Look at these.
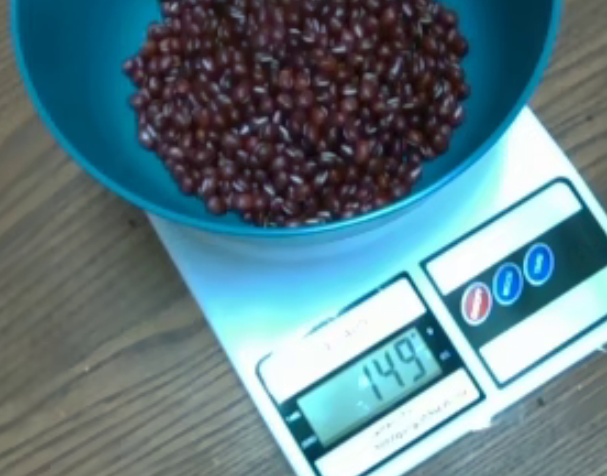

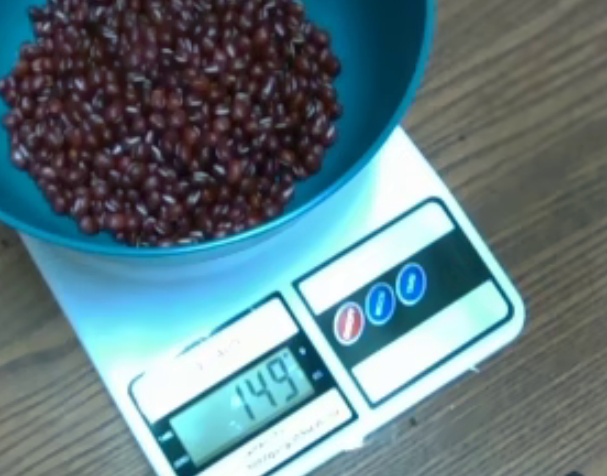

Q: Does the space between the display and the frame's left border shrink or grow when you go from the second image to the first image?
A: grow
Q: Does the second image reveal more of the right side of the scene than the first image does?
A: yes
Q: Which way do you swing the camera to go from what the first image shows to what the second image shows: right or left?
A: right
